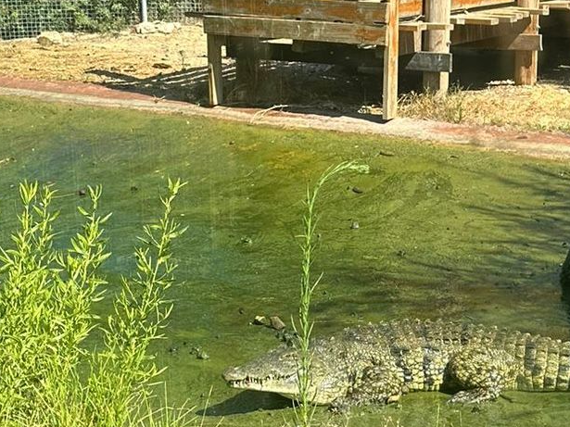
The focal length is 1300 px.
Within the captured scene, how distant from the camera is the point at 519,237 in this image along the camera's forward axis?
7.76 metres

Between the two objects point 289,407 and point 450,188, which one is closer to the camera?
point 289,407

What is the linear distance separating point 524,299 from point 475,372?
123cm

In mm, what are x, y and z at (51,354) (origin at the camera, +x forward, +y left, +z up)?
(4232, 745, -452)

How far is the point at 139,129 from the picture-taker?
36.8ft

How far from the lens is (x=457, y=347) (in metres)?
5.69

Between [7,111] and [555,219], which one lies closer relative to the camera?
[555,219]

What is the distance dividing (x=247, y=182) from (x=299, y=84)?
376 centimetres

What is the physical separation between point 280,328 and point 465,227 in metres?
2.07

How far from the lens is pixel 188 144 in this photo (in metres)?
10.6

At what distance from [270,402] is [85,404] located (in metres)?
1.64

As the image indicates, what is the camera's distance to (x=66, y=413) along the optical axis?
397 cm

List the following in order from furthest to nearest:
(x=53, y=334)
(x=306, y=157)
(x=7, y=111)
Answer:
(x=7, y=111)
(x=306, y=157)
(x=53, y=334)

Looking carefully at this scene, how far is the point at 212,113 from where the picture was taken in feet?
38.4

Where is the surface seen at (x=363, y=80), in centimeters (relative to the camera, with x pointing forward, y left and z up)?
(1327, -80, 136)

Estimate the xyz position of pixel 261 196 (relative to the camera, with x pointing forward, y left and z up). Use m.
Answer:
(8.97, 0.16, 0.11)

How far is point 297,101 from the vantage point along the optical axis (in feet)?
40.6

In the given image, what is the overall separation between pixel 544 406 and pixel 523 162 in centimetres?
434

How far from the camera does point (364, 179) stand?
9.28m

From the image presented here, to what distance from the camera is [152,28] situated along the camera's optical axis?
1729cm

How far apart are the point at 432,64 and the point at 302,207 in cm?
320

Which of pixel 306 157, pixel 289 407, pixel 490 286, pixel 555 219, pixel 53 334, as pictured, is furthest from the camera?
pixel 306 157

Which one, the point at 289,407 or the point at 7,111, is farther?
the point at 7,111
